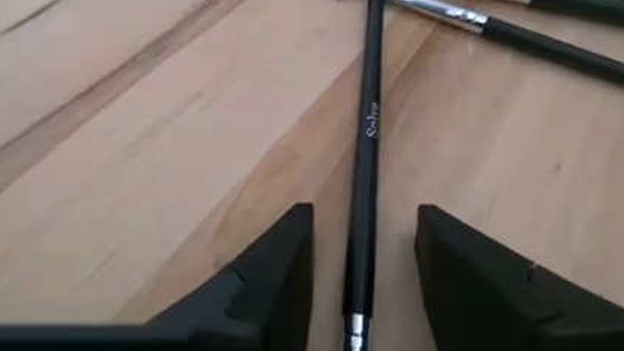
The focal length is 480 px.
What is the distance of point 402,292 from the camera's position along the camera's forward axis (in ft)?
0.284

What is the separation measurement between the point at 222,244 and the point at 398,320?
0.035 m

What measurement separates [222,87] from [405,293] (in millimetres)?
58

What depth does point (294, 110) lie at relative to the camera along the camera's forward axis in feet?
0.339

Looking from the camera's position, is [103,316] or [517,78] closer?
[103,316]

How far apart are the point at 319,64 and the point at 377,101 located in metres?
0.017

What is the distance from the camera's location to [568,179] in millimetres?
95

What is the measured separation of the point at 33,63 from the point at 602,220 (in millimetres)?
129

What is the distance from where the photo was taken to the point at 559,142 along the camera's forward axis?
0.326ft

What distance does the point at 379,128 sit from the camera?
0.100m

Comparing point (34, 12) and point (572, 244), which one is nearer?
point (572, 244)

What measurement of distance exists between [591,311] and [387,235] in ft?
0.130

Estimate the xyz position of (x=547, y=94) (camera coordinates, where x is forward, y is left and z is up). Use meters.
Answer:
(0.105, -0.053, 0.018)

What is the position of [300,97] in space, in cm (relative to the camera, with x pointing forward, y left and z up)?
(10.5, 0.3, 1.7)

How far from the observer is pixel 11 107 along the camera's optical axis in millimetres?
108

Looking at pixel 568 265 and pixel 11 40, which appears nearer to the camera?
pixel 568 265

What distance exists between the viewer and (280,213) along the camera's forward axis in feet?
0.307

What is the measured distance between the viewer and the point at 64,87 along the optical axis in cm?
10.9

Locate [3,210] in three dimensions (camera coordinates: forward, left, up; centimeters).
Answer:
(9.7, 6.1, -0.7)

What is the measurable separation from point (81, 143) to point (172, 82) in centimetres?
2.3

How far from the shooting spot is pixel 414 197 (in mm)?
95
